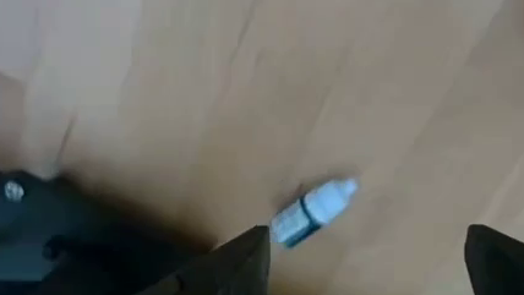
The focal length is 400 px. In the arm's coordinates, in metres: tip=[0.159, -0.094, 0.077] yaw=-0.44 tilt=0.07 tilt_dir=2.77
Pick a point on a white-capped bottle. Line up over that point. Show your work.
White-capped bottle: pixel (322, 203)
Spot straight below the gripper: (353, 151)
Error right in the image ≈ -0.013 m
Error up in the image ≈ -0.021 m
Image right, in the arm's axes = (cos(yaw), sin(yaw)) = (cos(-0.44), sin(-0.44)) = (0.905, -0.426)
Image up, in the arm's axes = (-sin(yaw), cos(yaw)) = (0.426, 0.905)
Move = error right × image right + error up × image up = -0.013 × (0.905, -0.426) + (-0.021) × (0.426, 0.905) = (-0.021, -0.013) m
Target = tip + move = (0.159, -0.094) + (-0.021, -0.013) = (0.138, -0.107) m
Distance to move = √((-0.021)² + (-0.013)²) = 0.025 m
Lined up to begin with (within 0.02 m)? 0.025 ≥ 0.02, so no
